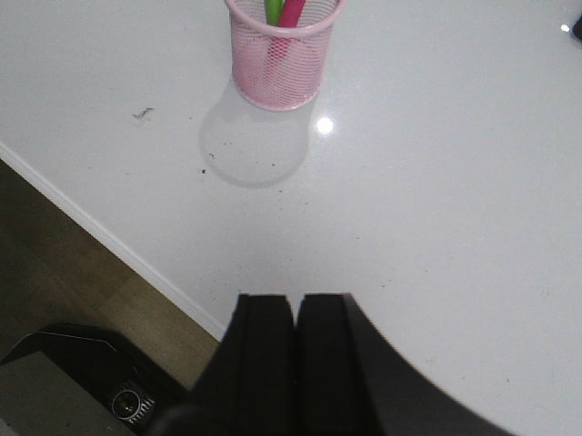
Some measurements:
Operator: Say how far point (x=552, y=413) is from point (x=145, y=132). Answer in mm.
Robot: Around 378 millimetres.
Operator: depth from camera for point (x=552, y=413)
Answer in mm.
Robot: Around 321 millimetres.
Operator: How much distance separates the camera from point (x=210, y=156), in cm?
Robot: Around 37.4 centimetres.
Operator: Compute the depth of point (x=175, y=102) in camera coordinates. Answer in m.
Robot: Around 0.391 metres.
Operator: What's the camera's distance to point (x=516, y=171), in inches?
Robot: Around 15.5 inches.
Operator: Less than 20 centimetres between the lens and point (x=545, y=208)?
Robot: No.
